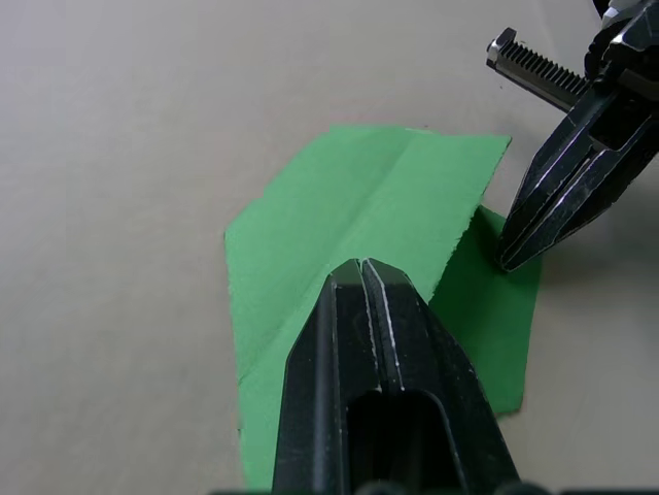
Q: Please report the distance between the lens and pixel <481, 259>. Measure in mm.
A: Approximately 156 mm.
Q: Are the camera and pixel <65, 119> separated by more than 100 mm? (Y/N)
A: Y.
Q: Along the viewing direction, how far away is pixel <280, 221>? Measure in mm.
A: Approximately 136 mm.
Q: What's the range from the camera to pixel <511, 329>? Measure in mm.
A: Approximately 140 mm.
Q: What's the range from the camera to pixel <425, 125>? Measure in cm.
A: Approximately 18.6 cm.
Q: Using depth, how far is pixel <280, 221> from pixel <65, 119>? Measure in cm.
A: Approximately 8.1 cm.
